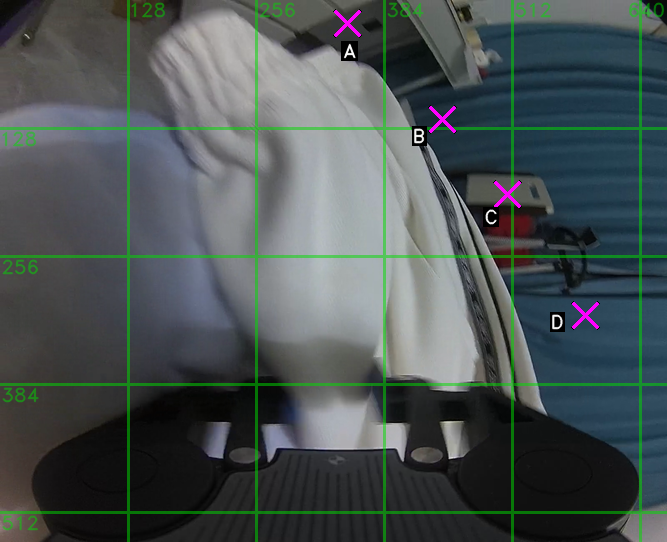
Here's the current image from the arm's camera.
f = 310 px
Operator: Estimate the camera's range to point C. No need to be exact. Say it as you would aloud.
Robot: Four feet.
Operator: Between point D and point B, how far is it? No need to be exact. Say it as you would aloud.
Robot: Four feet.
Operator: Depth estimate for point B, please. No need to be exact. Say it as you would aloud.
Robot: Five feet.
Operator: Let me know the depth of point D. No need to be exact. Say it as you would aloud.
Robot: Four feet.
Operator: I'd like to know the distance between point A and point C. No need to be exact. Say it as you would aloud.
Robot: Four feet.
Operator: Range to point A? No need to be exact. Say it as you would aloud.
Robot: Four feet.
